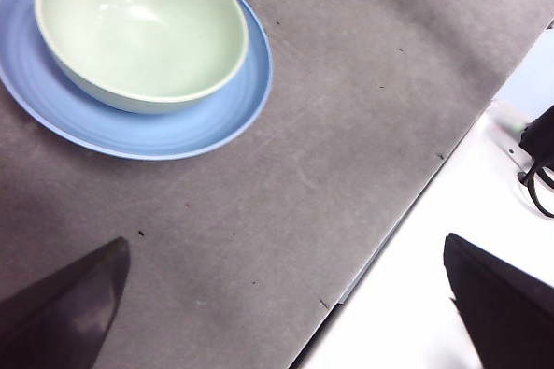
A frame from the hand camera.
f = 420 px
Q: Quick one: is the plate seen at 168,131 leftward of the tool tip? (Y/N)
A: Y
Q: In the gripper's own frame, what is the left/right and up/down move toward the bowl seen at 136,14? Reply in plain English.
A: Move the gripper 14 cm to the left and 5 cm up.
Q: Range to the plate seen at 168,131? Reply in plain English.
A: It's 37 cm away.
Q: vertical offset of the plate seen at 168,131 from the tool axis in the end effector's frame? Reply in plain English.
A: For the arm to point straight at the plate seen at 168,131, its up/down shift in the gripper's frame is 5 cm down.
